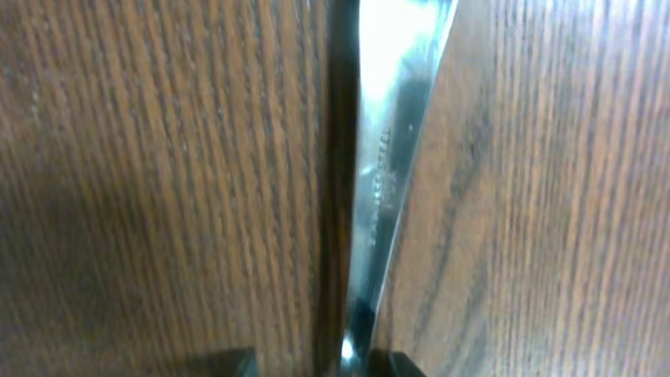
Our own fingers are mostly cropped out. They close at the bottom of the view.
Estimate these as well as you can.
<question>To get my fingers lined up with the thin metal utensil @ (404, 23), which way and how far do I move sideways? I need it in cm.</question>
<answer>1.6cm to the right, more or less.</answer>
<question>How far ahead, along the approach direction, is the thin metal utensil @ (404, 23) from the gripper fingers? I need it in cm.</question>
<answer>0.9cm more.</answer>
